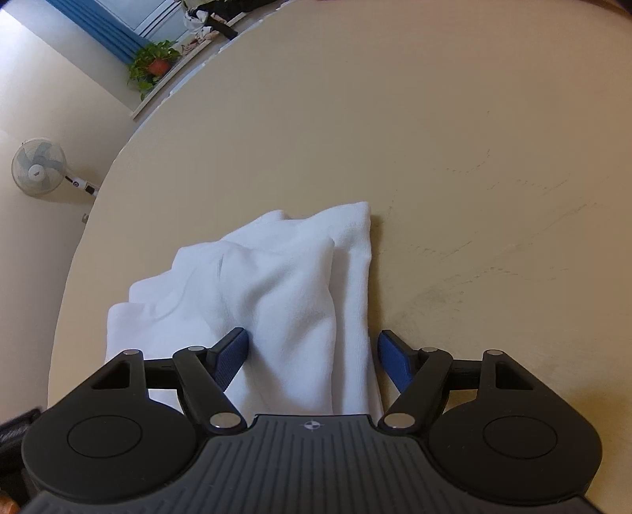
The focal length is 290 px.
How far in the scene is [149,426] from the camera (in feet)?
0.163

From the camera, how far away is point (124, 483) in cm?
3.3

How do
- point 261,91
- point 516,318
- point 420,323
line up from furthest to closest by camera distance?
1. point 261,91
2. point 420,323
3. point 516,318

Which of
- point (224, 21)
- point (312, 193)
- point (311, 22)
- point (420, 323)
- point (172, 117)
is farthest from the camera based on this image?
point (224, 21)

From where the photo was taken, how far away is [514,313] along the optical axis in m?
0.116

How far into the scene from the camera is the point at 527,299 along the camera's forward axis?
115 mm

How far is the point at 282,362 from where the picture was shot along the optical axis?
131 mm

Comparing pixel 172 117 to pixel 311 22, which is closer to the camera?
pixel 311 22

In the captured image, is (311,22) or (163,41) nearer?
(311,22)

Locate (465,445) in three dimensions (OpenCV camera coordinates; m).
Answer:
(0.030, 0.036, 0.046)

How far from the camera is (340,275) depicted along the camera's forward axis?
0.151 meters

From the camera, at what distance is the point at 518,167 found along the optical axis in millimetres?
143

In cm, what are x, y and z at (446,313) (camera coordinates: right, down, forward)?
(6.4, 2.4, 13.5)

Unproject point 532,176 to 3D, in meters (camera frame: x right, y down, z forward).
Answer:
(0.127, -0.052, 0.135)

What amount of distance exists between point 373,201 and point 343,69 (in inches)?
8.87

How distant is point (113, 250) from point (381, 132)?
0.513 m

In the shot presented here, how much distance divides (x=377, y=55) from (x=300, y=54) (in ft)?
0.632

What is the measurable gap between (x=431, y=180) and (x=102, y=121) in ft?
7.053

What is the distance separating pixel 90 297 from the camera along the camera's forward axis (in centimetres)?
46.0

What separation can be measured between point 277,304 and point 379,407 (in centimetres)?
6.7

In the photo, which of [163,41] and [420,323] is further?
[163,41]

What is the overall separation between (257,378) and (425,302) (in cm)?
9.2

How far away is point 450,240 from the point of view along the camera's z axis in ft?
0.495
